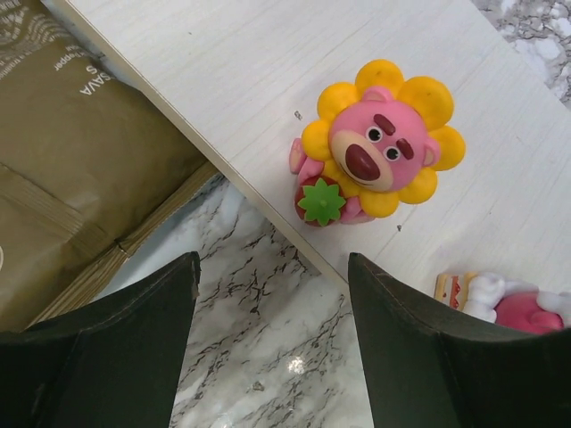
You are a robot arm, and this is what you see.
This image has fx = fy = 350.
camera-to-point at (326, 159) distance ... 14 centimetres.
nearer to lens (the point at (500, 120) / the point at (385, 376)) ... The point at (385, 376).
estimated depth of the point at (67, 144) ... 16 centimetres.
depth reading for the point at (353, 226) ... 17 centimetres.
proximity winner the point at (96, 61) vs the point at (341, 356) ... The point at (96, 61).
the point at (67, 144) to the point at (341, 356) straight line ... 19 centimetres.
